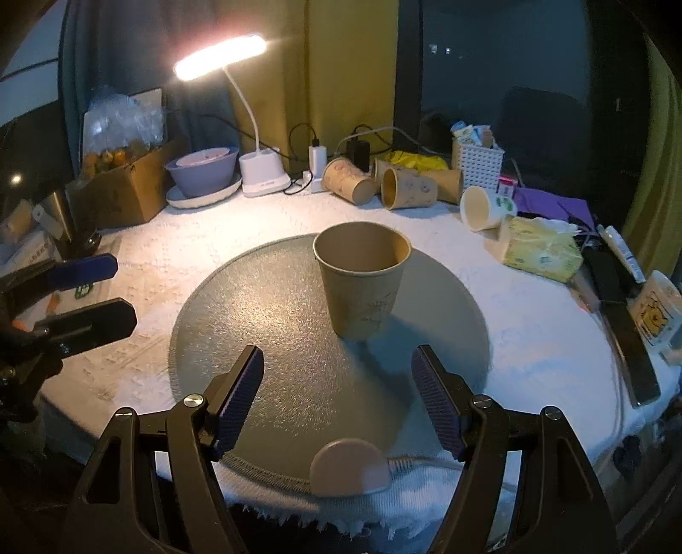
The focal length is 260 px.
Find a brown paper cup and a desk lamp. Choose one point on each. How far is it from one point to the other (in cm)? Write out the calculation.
Brown paper cup: at (361, 256), depth ≈ 22.2 cm
Desk lamp: at (264, 176), depth ≈ 51.0 cm
Difference in the image plane ≈ 26.5 cm
Depth difference = 51.0 − 22.2 = 28.8 cm
Total distance = √(difference in the image plane² + depth difference²) = √(26.5² + 28.8²) = 39.1 cm
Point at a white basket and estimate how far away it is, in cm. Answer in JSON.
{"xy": [479, 164], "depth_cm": 42.4}
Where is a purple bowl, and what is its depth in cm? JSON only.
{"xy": [207, 177], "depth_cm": 43.7}
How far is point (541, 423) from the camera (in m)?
0.057
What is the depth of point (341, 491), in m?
0.120
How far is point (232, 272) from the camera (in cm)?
30.2
